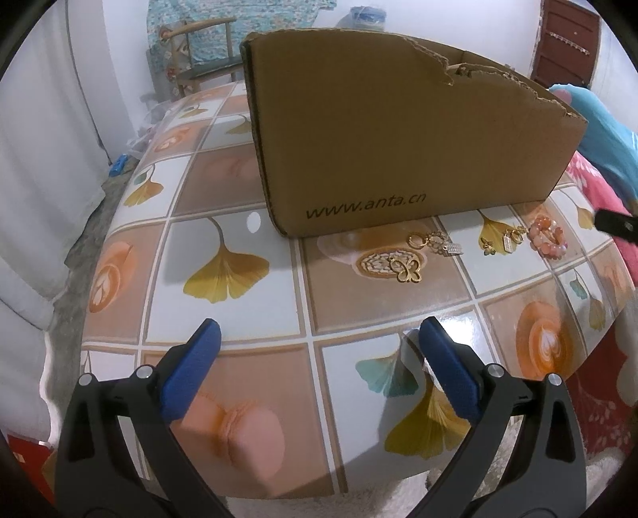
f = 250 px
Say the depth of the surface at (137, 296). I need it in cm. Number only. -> 11.8
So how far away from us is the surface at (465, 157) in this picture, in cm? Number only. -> 11.6
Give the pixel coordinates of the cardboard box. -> (399, 131)
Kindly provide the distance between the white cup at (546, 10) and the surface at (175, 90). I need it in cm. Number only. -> Can't see any white cup
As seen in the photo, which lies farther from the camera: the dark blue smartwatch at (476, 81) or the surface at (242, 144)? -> Not in this picture
